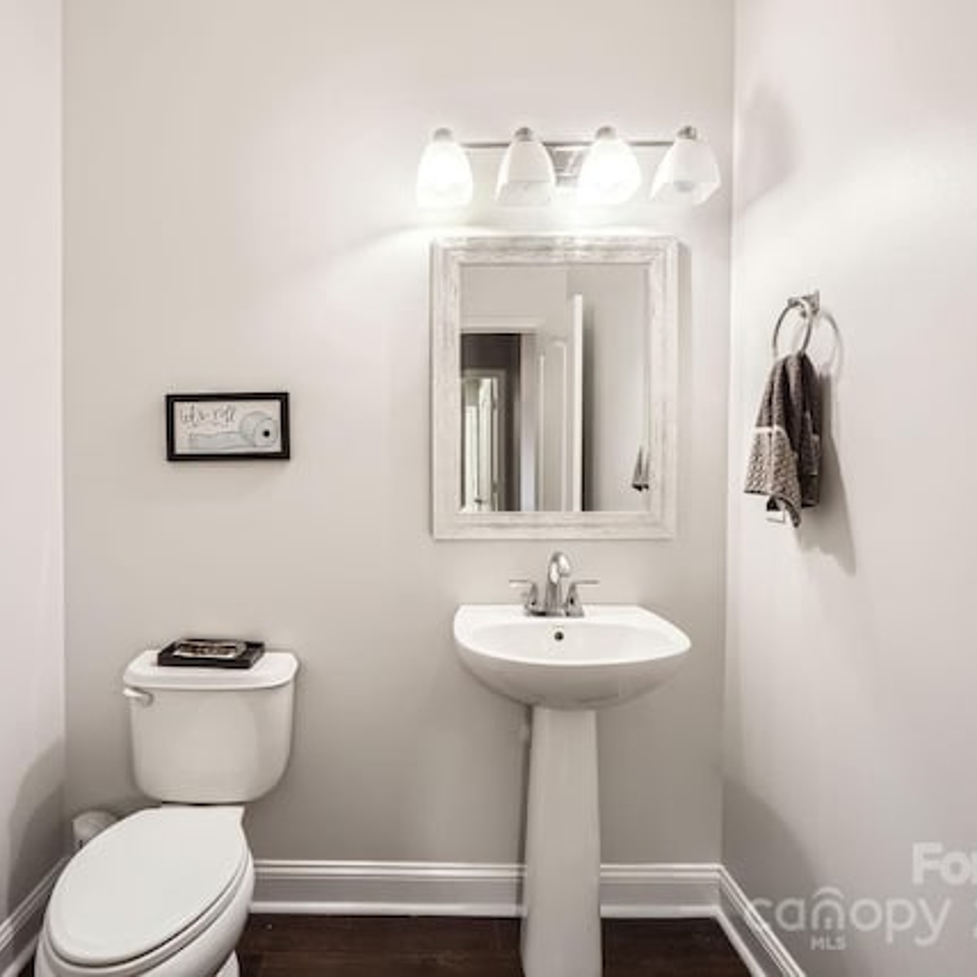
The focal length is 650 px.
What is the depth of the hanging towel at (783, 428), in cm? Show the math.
Edge pixels: (802, 350), (779, 510)
Physical size ≈ 33.6 cm
Size in the image = √((802 - 779)² + (510 - 350)²) = 162 px
Distance = focal length · physical size / size in the image = 650 · 33.6 / 162 = 134.8 cm
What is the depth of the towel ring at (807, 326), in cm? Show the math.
Edge pixels: (805, 294), (782, 357)
Physical size ≈ 14.6 cm
Size in the image = √((805 - 782)² + (357 - 294)²) = 67 px
Distance = focal length · physical size / size in the image = 650 · 14.6 / 67 = 141.6 cm
